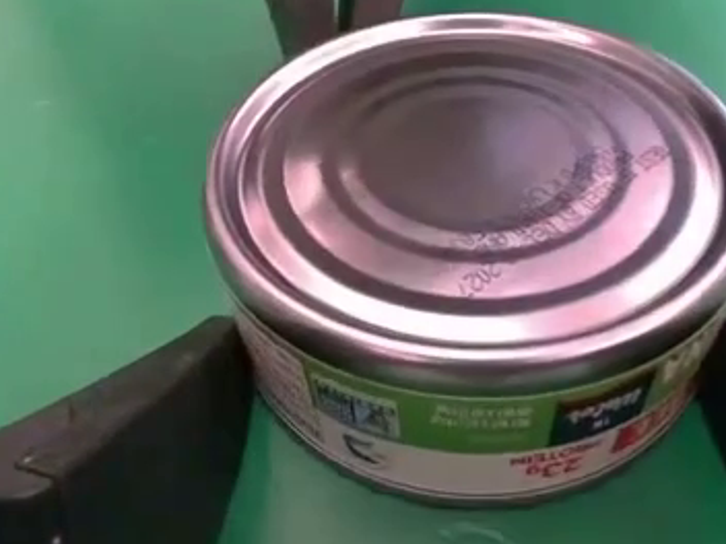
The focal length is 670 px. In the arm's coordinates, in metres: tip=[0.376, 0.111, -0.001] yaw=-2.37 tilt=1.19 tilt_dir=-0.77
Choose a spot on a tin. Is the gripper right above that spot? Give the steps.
Tin: pixel (481, 254)
Going straight down, the gripper lands at: (479, 338)
Gap right in the image: about -0.001 m
Gap up in the image: about -0.011 m (measured in the arm's xy plane; from this camera angle, the point appears above the landing spot)
Image right, in the arm's axes = (cos(yaw), sin(yaw)) = (cos(-2.37), sin(-2.37)) = (-0.717, -0.697)
Image up, in the arm's axes = (-sin(yaw), cos(yaw)) = (0.697, -0.717)
Move = gap right * image right + gap up * image up = -0.001 * (-0.717, -0.697) + (-0.011) * (0.697, -0.717) = (-0.007, 0.009) m
Goal = tip + move = (0.376, 0.111) + (-0.007, 0.009) = (0.369, 0.120) m
Distance to move = sqrt((-0.007)^2 + 0.009^2) = 0.011 m
Lined up (within 0.02 m)? 0.011 < 0.02, so yes
